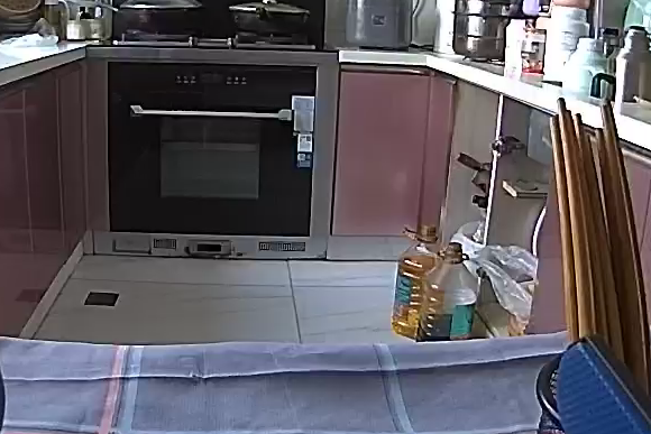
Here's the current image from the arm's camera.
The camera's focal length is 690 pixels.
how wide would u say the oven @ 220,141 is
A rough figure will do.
0.8 m
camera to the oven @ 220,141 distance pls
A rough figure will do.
2.5 m
